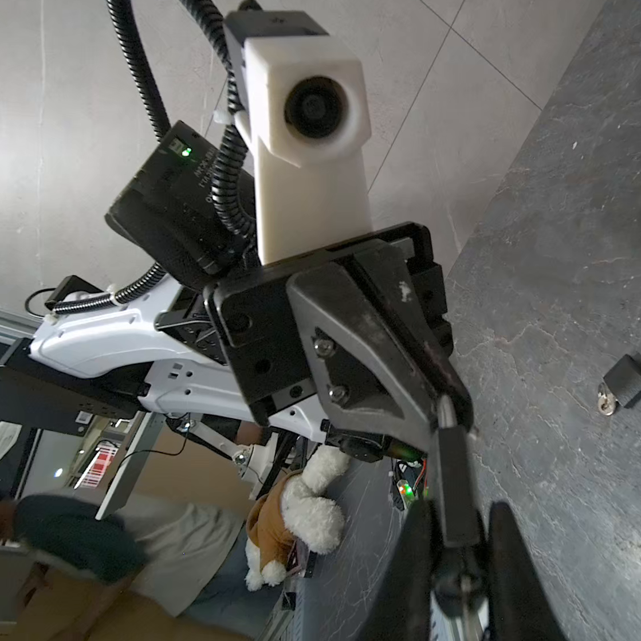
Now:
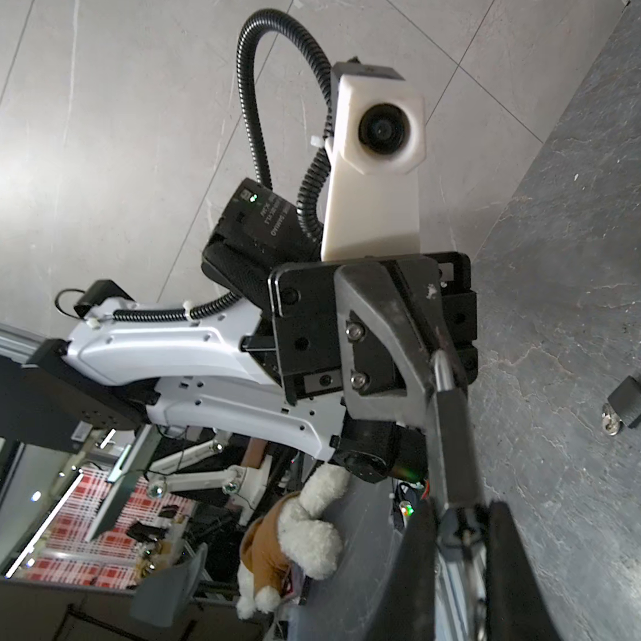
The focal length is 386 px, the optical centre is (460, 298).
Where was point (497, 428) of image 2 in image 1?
[493, 407]
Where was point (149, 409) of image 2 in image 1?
[142, 399]
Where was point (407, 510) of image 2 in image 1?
[405, 490]
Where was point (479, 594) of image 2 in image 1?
moved
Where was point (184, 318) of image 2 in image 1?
moved
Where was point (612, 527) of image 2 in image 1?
[606, 509]
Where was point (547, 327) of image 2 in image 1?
[544, 304]
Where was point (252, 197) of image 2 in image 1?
moved
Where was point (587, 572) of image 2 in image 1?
[581, 553]
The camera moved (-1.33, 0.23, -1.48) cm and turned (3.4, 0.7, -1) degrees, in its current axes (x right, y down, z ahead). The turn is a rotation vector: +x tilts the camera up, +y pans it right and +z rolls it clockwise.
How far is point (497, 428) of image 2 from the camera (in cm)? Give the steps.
In image 1: (493, 407)
Lens distortion: small, but non-square pixels can throw off triangulation
Estimated depth ≈ 46.2 cm
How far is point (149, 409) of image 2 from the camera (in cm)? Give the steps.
In image 1: (142, 399)
Lens distortion: small, but non-square pixels can throw off triangulation
Estimated depth ≈ 39.0 cm
